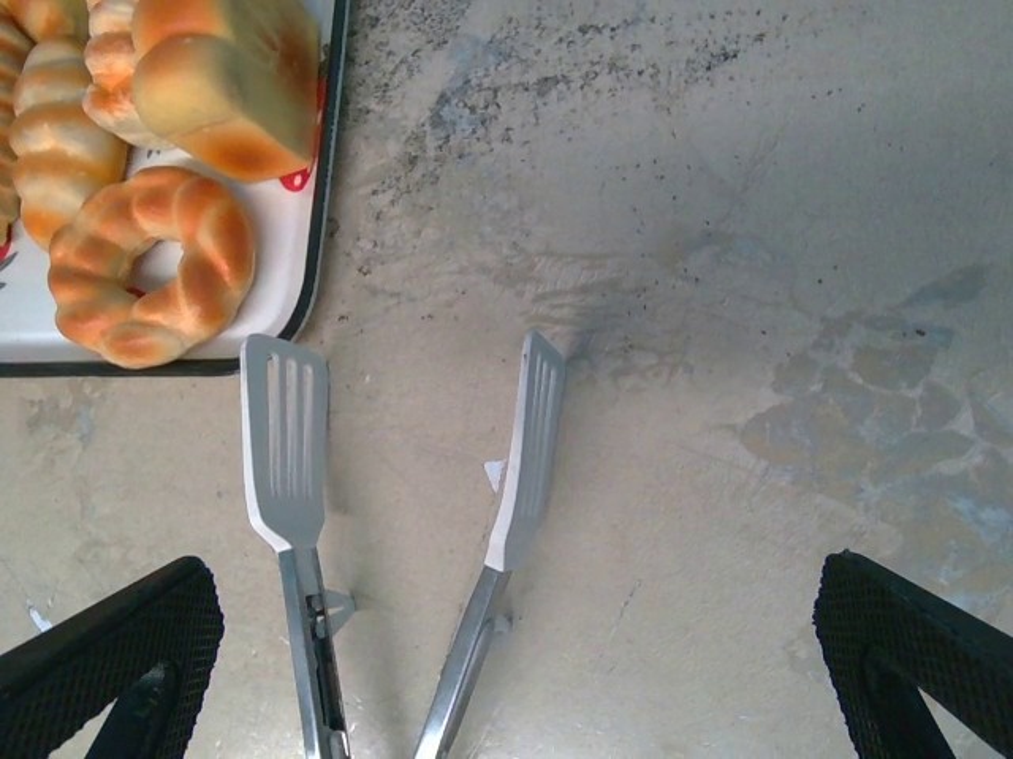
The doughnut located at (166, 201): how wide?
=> Probably around 0.100 m.
